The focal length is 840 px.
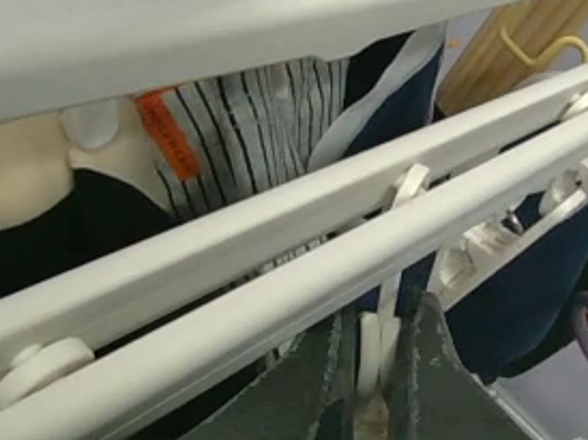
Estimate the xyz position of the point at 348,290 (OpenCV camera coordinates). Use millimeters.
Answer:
(9, 11, 130)

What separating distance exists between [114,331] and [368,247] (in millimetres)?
40

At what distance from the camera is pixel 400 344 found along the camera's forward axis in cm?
11.4

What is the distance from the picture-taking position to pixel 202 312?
0.372ft

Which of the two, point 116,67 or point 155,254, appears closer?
point 155,254

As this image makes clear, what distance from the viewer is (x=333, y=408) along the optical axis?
9.3 cm

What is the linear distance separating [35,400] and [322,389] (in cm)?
3.2

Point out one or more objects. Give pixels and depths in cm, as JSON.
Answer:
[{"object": "white clips", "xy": [400, 198], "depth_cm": 14.6}]

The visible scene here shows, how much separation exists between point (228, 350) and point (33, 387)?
2.4 centimetres

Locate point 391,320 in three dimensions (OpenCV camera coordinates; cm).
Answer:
(1.5, 1.5, 12.5)

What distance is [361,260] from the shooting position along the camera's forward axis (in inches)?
5.11

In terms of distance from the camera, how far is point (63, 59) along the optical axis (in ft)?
0.43

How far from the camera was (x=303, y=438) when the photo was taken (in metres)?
0.08

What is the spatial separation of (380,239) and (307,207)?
1.3cm

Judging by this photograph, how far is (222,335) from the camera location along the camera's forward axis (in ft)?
0.36

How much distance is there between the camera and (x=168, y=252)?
0.12 m
